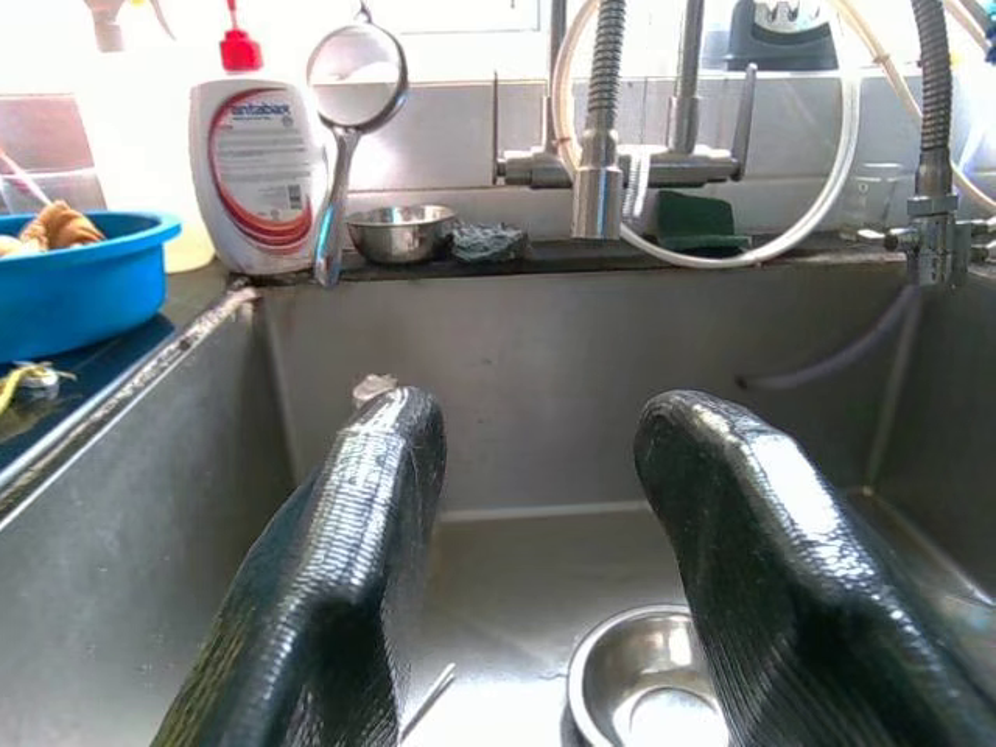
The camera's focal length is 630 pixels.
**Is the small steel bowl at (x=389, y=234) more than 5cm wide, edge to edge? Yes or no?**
yes

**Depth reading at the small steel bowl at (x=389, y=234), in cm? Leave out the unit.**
45.2

